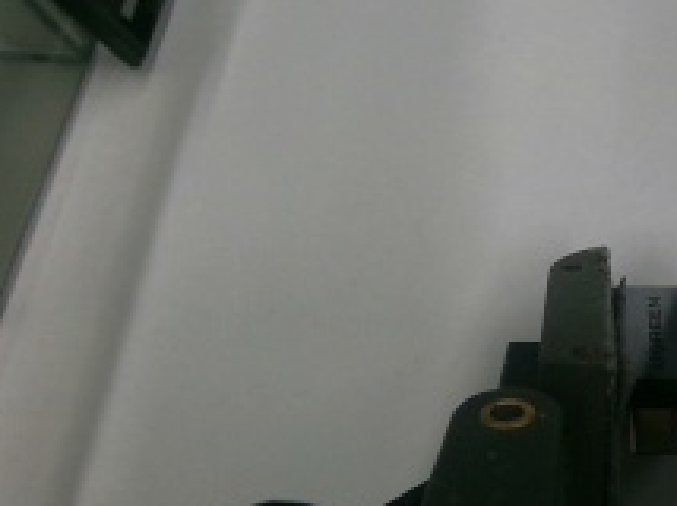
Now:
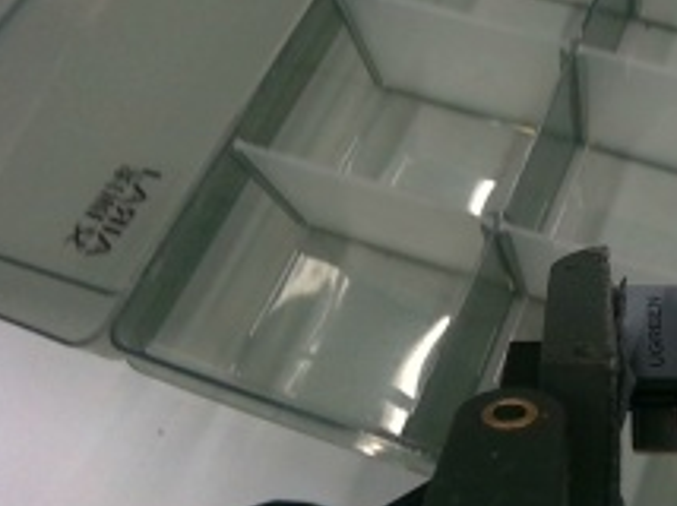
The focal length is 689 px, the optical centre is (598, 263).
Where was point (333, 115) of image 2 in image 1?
out of view
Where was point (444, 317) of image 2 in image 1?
out of view
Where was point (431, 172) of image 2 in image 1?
out of view
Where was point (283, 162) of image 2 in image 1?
out of view
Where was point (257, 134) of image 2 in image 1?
out of view
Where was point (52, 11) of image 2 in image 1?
out of view
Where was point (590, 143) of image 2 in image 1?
out of view
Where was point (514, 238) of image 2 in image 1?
out of view
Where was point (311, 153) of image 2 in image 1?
out of view
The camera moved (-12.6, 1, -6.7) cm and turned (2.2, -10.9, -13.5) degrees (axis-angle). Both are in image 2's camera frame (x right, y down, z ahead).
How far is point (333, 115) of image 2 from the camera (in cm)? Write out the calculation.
Match in image 1: out of view, so can't triangulate
Depth by eye ≈ 20.1 cm
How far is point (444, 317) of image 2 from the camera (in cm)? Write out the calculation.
Match in image 1: out of view, so can't triangulate
Depth by eye ≈ 18.0 cm
